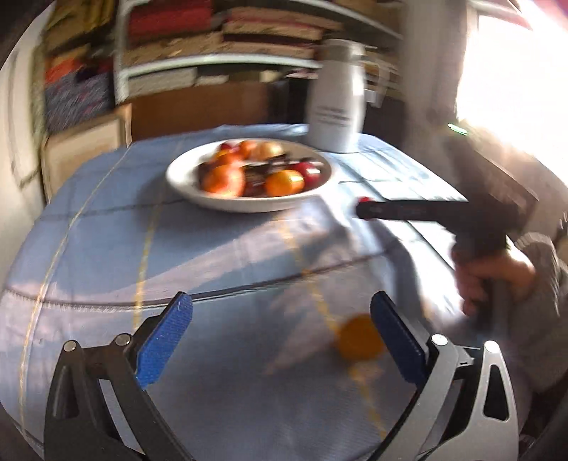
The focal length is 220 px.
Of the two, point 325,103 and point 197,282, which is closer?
point 197,282

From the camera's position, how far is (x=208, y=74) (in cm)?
94.5

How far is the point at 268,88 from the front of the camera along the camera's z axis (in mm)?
1033

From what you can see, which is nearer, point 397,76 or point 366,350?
point 366,350

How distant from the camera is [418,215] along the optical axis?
0.466 feet

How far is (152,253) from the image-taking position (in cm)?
20.1

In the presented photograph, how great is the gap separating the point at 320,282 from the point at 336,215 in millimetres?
114

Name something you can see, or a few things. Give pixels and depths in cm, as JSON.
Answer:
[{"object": "small orange fruit", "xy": [359, 339], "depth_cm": 12.4}]

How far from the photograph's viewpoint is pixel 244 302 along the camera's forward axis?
17.2 centimetres

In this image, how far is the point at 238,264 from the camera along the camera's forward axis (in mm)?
203

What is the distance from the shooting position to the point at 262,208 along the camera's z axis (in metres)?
0.239

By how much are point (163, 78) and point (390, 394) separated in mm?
1385

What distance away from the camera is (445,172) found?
46.18 inches

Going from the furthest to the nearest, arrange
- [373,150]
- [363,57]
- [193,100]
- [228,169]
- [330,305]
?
[193,100], [373,150], [363,57], [228,169], [330,305]

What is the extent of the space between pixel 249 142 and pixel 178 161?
138 mm

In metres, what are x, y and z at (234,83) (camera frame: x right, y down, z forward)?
(-0.254, -0.814, 0.961)

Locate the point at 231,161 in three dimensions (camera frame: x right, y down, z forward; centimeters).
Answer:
(-6.7, -9.8, 28.1)
